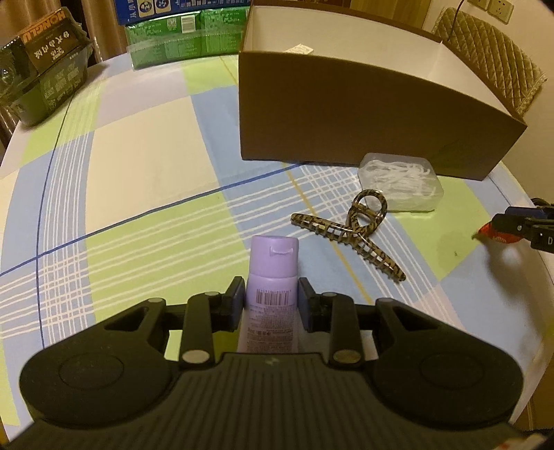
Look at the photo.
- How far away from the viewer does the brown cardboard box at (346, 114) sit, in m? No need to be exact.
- 0.21m
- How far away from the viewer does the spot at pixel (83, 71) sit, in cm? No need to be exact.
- 33cm
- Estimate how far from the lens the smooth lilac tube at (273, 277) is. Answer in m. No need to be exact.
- 0.14m
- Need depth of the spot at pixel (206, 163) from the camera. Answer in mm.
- 261mm
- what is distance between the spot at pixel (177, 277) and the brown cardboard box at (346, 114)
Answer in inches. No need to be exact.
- 8in
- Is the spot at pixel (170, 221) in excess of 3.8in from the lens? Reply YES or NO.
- YES
